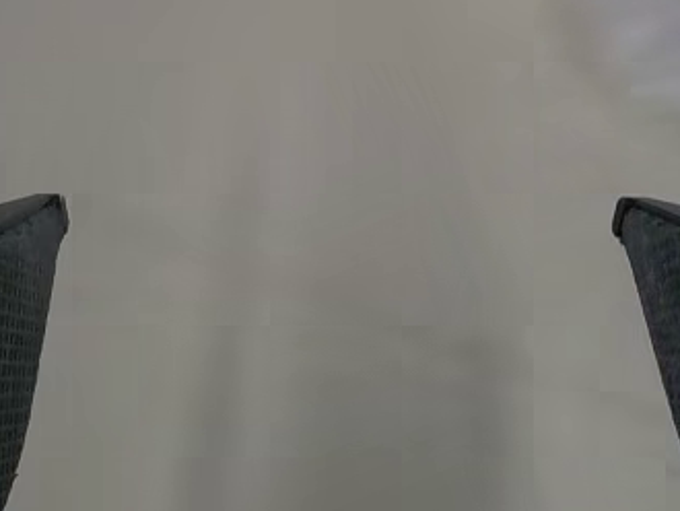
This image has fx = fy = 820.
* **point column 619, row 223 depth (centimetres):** 10.9
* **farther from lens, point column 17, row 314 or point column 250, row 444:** point column 250, row 444
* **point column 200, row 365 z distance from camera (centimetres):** 26.7
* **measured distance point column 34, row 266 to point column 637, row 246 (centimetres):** 7.2
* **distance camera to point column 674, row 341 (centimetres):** 9.5
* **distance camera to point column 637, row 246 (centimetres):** 10.3
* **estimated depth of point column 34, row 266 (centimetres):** 9.0
